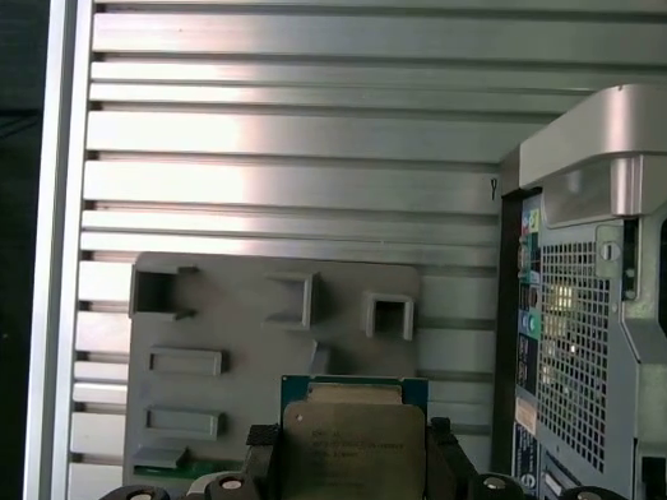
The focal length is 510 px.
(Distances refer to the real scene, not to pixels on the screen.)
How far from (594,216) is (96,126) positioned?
0.36m

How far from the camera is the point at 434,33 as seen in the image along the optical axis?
1.285 feet

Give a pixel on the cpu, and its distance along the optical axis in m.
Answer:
[353,463], 0.151 m

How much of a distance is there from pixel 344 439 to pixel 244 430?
0.25m

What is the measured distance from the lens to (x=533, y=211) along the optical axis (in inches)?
13.61

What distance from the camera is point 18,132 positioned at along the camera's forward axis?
4.160 feet

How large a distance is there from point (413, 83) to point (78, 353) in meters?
0.34

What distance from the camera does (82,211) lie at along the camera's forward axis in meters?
0.40

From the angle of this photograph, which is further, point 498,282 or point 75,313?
point 75,313

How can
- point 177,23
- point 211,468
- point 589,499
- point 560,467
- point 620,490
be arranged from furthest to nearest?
1. point 177,23
2. point 211,468
3. point 560,467
4. point 620,490
5. point 589,499

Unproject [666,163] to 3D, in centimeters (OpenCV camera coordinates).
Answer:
(14.2, -3.7, 21.7)

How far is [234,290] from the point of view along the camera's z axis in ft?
1.26

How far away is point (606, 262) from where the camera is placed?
0.797ft

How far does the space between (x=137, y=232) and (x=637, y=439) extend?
349 millimetres

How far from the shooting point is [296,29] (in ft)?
1.30

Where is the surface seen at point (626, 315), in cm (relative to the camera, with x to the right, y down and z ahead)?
(13.2, 3.0, 23.0)

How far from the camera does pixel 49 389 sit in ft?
1.30
